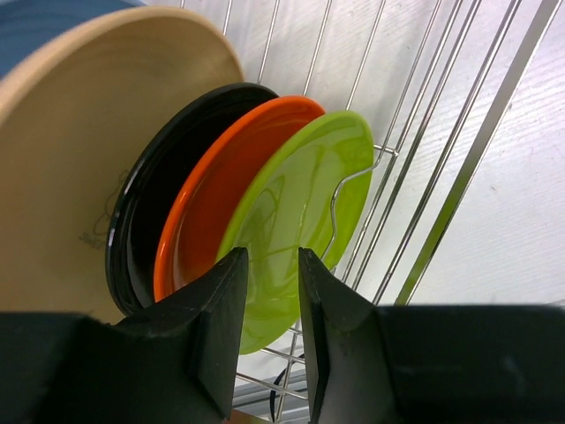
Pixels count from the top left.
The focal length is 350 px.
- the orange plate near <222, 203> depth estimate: 0.160 m.
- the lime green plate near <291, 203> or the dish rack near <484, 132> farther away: The dish rack.
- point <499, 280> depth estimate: 0.271 m.
